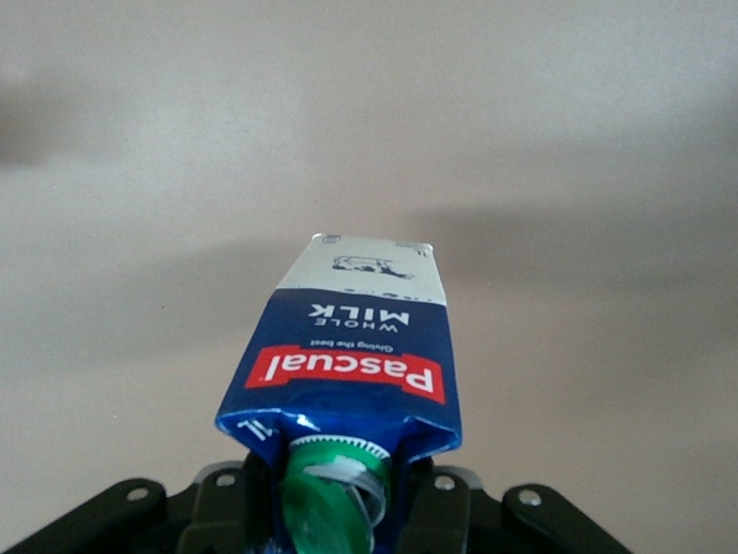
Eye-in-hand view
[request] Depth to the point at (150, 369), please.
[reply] 54.7 cm.
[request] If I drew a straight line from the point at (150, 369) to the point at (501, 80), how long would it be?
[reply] 48.6 cm.
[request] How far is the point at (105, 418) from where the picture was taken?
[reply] 56.6 cm.
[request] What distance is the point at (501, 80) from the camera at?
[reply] 45.6 cm.
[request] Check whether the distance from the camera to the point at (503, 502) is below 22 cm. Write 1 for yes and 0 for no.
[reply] 1
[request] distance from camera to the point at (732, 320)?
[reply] 51.2 cm.
